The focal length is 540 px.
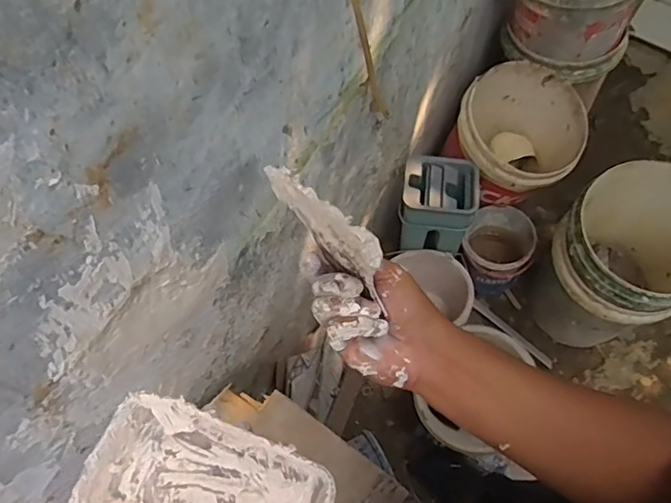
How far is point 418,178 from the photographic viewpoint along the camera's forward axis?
132.0 centimetres

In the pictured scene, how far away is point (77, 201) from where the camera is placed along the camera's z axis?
48.5 centimetres

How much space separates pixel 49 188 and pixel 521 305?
1.384 metres

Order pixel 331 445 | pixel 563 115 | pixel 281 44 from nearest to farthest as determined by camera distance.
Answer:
pixel 281 44 < pixel 331 445 < pixel 563 115

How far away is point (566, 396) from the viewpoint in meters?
0.395

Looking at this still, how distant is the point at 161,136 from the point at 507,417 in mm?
407

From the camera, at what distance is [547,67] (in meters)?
1.449

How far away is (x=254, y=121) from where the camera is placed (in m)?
0.691

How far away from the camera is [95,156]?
0.477 meters

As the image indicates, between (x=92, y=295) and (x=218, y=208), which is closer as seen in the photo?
(x=92, y=295)

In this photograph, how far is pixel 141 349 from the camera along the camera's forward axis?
2.300ft

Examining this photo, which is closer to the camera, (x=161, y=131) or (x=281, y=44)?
(x=161, y=131)

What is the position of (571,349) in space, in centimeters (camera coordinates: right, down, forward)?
(68.3, 28.5, 152.4)

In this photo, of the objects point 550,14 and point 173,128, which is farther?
point 550,14

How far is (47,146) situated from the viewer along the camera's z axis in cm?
42.9

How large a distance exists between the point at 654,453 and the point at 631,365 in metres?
1.296

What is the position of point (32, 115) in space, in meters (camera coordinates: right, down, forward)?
(-0.215, -0.096, 0.406)

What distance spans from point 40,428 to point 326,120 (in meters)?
0.574

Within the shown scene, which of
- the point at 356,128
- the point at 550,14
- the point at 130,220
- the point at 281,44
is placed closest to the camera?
the point at 130,220

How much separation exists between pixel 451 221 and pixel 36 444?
0.982 metres

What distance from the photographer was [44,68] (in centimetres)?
39.6

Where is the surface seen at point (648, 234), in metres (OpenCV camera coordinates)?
(0.795, -0.043, 1.343)

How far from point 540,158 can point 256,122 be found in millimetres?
1117
